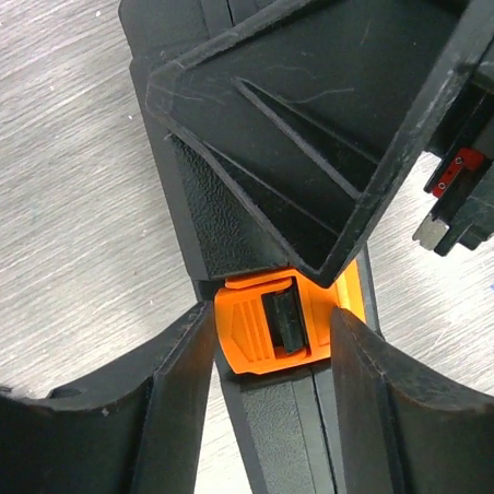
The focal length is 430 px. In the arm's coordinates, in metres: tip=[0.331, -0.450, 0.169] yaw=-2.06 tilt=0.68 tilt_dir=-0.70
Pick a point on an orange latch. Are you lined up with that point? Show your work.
Orange latch: at (246, 333)
Where the gripper would land, going straight down: (270, 312)
Offset right in the image ~ -0.008 m
Offset up in the image ~ -0.006 m
Image right, in the arm's axes = (cos(yaw), sin(yaw)) = (cos(-2.06), sin(-2.06)) = (-0.470, -0.883)
Image up, in the arm's axes = (-sin(yaw), cos(yaw)) = (0.883, -0.470)
Move = offset right * image right + offset up * image up = -0.008 * (-0.470, -0.883) + (-0.006) * (0.883, -0.470) = (-0.002, 0.010) m
Goal = tip + move = (0.331, -0.450) + (-0.002, 0.010) = (0.329, -0.440) m
Distance to move = sqrt((-0.002)**2 + 0.010**2) = 0.010 m
Lined up (within 0.02 m)? 0.010 < 0.02, so yes
